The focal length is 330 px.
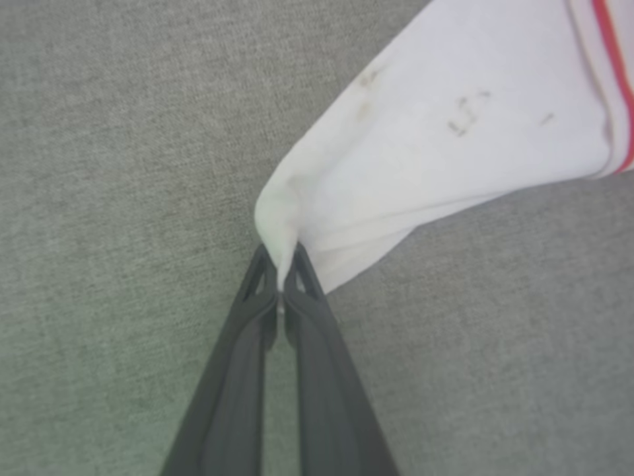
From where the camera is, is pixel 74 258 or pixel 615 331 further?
pixel 615 331

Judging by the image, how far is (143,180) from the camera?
0.322ft

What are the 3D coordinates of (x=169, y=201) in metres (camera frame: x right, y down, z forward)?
(-0.047, -0.012, 0.099)

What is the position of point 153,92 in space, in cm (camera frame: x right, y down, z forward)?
(-5.4, -4.8, 10.0)

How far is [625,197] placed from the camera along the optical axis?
0.12 metres

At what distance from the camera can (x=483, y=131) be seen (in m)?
0.11

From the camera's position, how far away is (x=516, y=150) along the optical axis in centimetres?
11.1

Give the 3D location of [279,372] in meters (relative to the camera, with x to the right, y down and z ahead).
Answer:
(-0.012, 0.042, 0.102)

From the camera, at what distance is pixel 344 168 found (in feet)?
0.34

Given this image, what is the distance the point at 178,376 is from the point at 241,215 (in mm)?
54

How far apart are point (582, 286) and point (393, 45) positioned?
105 mm

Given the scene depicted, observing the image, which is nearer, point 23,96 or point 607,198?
point 23,96

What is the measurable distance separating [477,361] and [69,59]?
16.9cm

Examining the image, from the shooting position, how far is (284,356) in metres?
0.10

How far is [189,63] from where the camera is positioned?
0.10 metres

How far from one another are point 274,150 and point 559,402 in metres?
0.13

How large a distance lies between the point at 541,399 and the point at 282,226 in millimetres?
106

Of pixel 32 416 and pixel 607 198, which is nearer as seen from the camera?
pixel 32 416

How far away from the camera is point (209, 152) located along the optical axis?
101mm

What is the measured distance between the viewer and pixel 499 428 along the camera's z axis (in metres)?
0.11

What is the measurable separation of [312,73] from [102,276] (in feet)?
0.31
